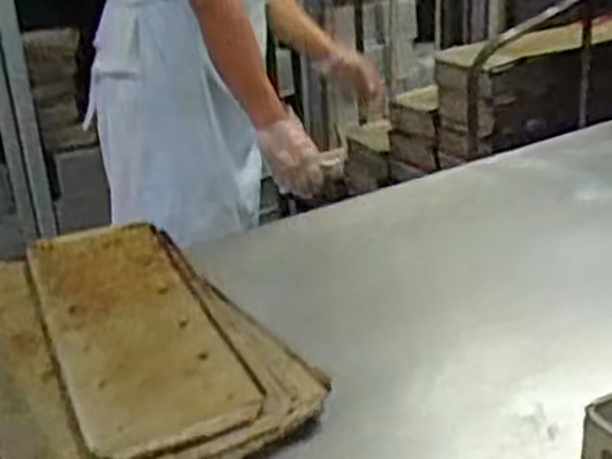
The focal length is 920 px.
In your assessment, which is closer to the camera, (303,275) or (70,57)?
(303,275)

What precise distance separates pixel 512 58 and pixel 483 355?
27.78 inches

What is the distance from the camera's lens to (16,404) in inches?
35.72

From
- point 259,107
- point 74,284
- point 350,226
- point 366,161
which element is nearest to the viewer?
point 74,284

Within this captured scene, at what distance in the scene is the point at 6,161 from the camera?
6.848 ft

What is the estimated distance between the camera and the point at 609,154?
4.745ft

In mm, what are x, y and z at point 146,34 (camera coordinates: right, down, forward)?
(-301, -369, 1746)

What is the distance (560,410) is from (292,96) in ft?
5.15

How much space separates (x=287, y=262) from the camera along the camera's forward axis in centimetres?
115.4

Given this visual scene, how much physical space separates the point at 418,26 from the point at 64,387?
207.2 cm

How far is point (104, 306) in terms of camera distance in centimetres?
103.9

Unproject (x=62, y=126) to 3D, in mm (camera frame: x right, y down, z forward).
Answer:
(-542, -229, 2063)

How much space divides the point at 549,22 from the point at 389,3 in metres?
1.00

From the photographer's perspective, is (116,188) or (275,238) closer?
(275,238)

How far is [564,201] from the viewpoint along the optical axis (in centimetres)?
128.5

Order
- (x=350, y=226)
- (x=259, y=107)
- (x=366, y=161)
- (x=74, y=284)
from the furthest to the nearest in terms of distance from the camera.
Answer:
(x=366, y=161), (x=259, y=107), (x=350, y=226), (x=74, y=284)

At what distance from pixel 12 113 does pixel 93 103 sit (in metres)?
0.22

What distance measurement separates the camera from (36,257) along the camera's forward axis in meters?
1.14

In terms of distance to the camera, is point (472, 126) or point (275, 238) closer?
point (275, 238)

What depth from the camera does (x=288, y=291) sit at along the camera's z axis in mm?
1118

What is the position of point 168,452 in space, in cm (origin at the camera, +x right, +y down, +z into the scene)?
(-12.1, 19.6, 81.2)

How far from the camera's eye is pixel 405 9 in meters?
2.61

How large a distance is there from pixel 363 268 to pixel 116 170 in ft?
3.34
